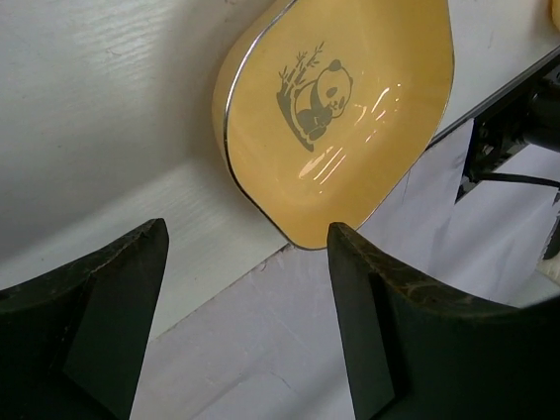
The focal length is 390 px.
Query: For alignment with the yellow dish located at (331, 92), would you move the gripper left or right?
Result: right
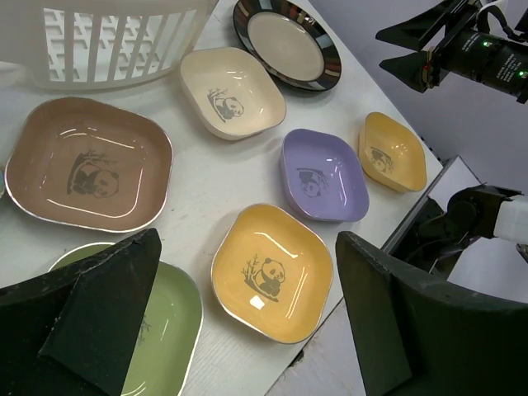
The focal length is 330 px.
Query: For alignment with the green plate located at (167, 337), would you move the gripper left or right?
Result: left
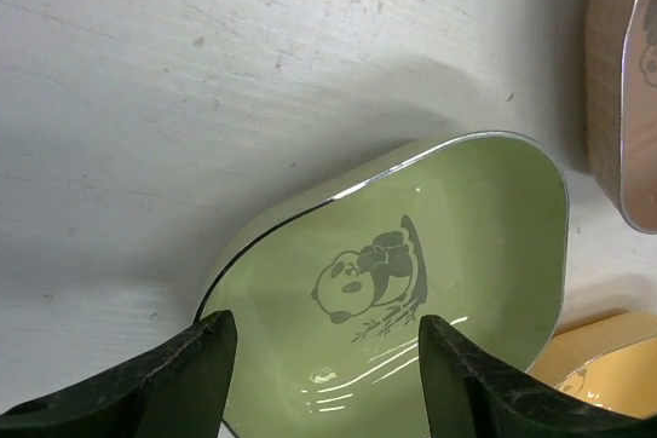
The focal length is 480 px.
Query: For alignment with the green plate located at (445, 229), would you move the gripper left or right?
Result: right
